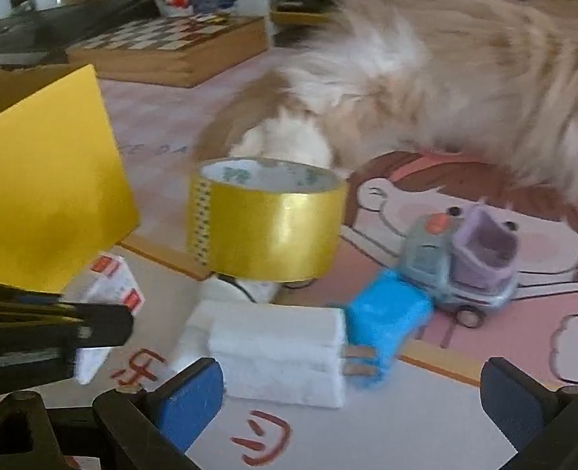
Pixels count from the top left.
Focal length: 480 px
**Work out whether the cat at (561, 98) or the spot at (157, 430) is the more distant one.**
cat at (561, 98)

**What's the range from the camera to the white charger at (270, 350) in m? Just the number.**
0.176

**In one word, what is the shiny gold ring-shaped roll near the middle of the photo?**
Tape

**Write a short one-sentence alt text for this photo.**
A gripper reaches toward a white block with prongs, a gold roll and a small toy car on a table, with a fluffy animal behind them.

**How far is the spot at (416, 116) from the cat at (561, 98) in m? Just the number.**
0.105

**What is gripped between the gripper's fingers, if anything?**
Nothing, the gripper is open

